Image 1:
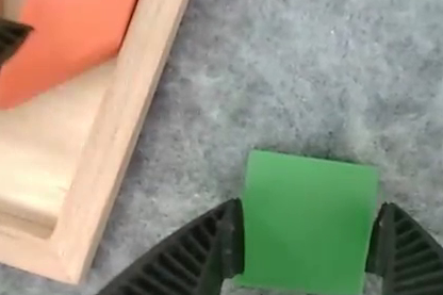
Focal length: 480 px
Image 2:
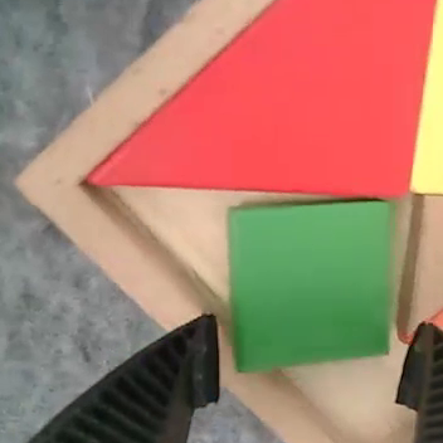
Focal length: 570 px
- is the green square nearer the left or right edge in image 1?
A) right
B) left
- A
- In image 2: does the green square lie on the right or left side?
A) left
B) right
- B
